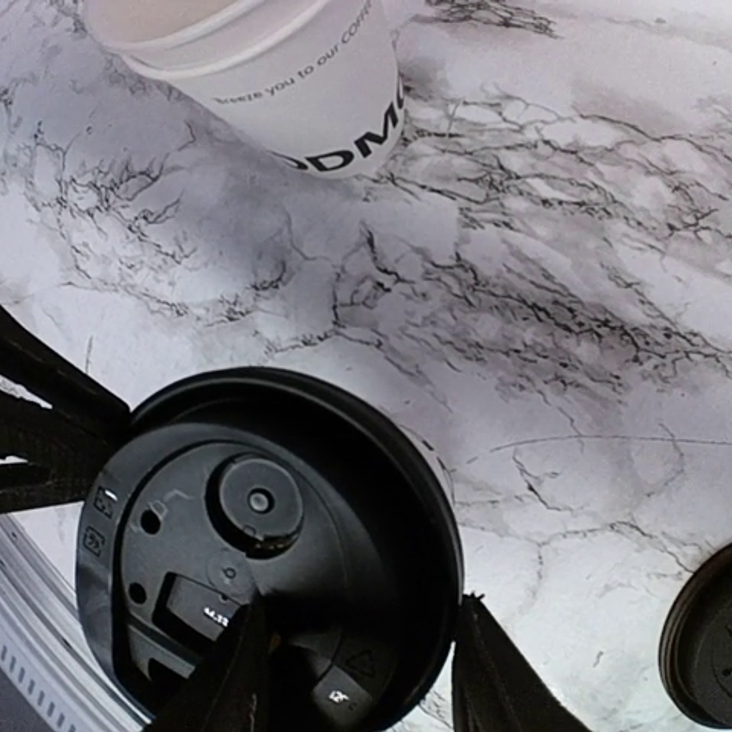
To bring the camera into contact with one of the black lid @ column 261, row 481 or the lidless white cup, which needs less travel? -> the black lid
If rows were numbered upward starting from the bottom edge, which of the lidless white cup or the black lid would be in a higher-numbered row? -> the lidless white cup
